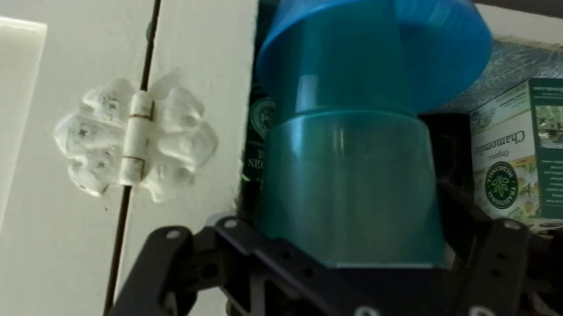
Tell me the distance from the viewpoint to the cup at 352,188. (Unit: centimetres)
Around 12.3 cm.

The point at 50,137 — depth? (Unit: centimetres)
Around 13.2 cm.

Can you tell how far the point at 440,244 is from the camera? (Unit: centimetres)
Around 13.1 cm.

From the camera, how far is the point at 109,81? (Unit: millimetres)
Around 140 mm.

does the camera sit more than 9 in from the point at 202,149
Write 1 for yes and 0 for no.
0

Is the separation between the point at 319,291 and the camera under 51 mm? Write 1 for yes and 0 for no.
0

